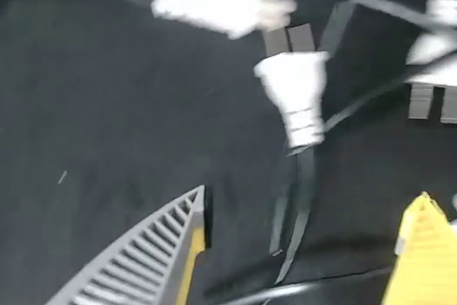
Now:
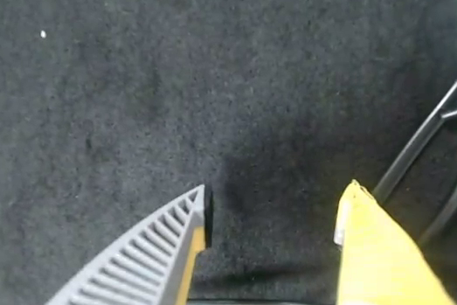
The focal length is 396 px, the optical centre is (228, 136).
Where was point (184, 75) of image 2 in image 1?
[162, 162]
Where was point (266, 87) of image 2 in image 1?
[211, 156]
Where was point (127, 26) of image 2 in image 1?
[120, 143]
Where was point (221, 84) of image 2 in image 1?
[184, 162]
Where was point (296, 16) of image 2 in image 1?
[215, 110]
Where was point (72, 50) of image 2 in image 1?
[92, 166]
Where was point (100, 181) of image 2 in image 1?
hidden
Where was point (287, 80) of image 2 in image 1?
[222, 149]
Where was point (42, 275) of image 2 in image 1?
out of view
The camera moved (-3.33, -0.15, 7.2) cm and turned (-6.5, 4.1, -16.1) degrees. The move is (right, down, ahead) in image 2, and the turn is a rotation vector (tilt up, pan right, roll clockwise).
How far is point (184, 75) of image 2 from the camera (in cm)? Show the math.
Same point in image 1: (162, 162)
Lens distortion: small
With the camera's turn undone = (162, 162) rotated by (6.5, -4.1, 16.1) degrees = (134, 94)
Disparity in x = 134 - 184 = -50 px
Pixels from centre = 134 - 228 = -94 px
Depth = (focal length * move right - pixels from centre * move ahead) / disparity = (396 * (-3.33) - (-94) * 7.2) / (-50) = (-1318.68 - (-676.8)) / (-50) = -641.88 / (-50) = 12.8 cm
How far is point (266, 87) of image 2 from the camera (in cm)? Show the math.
Same point in image 1: (211, 156)
Lens distortion: small
With the camera's turn undone = (211, 156) rotated by (6.5, -4.1, 16.1) degrees = (184, 102)
Disparity in x = 184 - 266 = -82 px
Pixels from centre = 184 - 228 = -44 px
Depth = (focal length * move right - pixels from centre * move ahead) / disparity = (396 * (-3.33) - (-44) * 7.2) / (-82) = (-1318.68 - (-316.8)) / (-82) = -1001.88 / (-82) = 12.2 cm
